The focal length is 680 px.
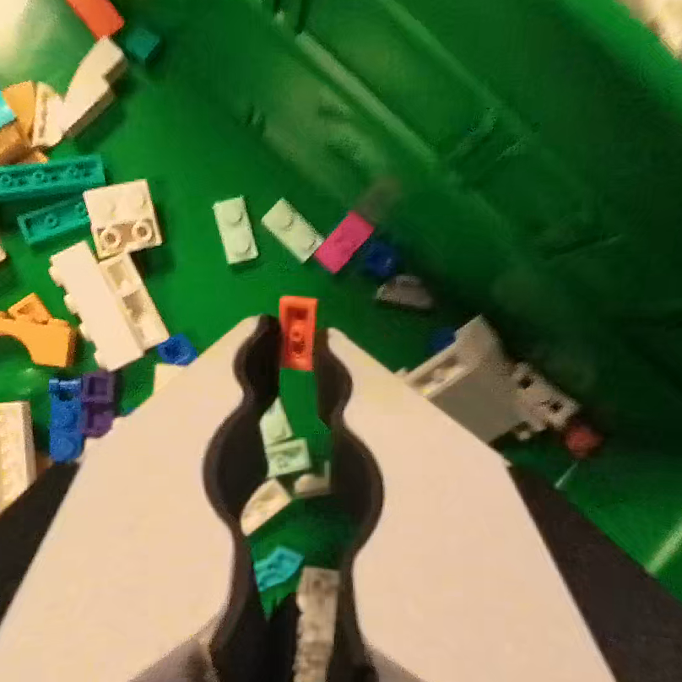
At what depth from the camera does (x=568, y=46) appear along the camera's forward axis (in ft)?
0.329

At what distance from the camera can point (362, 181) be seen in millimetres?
172

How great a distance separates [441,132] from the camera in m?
0.135

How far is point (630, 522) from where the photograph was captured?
0.538 ft

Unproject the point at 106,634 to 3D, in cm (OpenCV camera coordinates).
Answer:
(-2.5, 3.1, 6.7)

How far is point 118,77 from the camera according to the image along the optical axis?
181 millimetres

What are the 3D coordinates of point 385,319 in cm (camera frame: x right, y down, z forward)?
(1.1, -0.5, 19.0)

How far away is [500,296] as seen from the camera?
17.2 centimetres

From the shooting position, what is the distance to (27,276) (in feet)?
0.570

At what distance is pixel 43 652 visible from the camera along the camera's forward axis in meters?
0.065

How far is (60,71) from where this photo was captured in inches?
7.06
